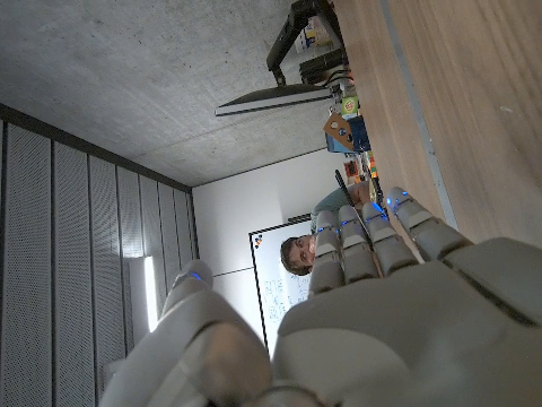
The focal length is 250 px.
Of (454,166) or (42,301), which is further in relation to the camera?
(42,301)

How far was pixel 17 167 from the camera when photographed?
136.8cm

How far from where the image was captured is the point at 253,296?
2.323 meters

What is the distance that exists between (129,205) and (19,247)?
2.296 ft

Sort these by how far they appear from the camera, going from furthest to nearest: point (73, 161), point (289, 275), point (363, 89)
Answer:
point (289, 275), point (73, 161), point (363, 89)

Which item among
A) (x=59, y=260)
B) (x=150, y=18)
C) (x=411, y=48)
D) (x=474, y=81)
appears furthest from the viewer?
(x=59, y=260)

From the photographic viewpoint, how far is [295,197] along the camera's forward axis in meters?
2.402

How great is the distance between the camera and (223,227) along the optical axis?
2543 millimetres

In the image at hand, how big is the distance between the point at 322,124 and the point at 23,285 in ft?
6.413

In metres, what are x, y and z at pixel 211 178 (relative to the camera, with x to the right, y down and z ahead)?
(-0.584, -0.230, 2.609)

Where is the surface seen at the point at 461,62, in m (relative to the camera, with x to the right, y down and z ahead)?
(0.121, -0.082, 0.151)

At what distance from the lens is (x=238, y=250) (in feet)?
8.045

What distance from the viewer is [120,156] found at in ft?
6.505

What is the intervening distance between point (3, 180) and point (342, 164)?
219.5cm

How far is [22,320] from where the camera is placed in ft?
4.000

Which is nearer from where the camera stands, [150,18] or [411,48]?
[411,48]

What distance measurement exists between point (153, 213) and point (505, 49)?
2.294 metres

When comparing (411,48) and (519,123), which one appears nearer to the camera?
(519,123)

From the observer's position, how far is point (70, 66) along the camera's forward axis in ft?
4.046

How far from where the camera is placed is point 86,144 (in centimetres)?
175.9

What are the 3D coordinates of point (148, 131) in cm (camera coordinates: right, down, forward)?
(-79.6, -43.0, 175.8)

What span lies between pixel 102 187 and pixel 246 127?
1.032m

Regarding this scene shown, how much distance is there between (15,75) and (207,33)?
86.7cm
